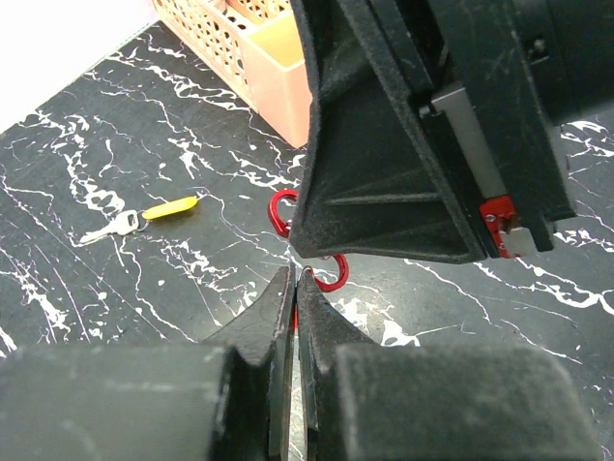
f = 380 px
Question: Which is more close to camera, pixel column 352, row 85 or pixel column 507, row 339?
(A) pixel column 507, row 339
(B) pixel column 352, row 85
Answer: B

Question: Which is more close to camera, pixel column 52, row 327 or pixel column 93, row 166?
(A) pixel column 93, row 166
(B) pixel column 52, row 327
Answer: B

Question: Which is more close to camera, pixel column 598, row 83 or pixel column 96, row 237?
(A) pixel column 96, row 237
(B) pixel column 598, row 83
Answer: B

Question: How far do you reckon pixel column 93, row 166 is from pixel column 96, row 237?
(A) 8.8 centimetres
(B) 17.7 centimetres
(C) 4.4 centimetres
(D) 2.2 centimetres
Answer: A

